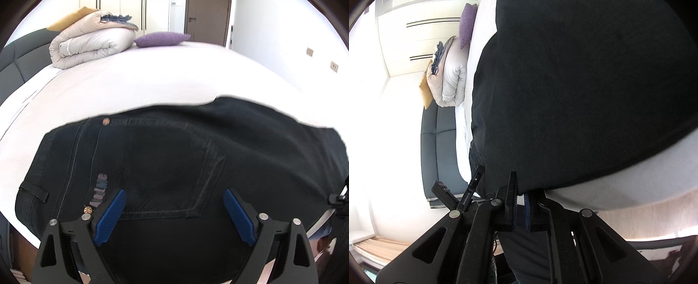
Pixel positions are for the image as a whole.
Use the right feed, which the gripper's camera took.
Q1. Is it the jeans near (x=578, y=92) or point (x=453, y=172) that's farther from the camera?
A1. point (x=453, y=172)

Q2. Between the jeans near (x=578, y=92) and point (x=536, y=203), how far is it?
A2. 78 mm

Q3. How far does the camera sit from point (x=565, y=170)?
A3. 88 mm

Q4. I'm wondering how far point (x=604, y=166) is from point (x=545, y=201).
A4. 43 mm

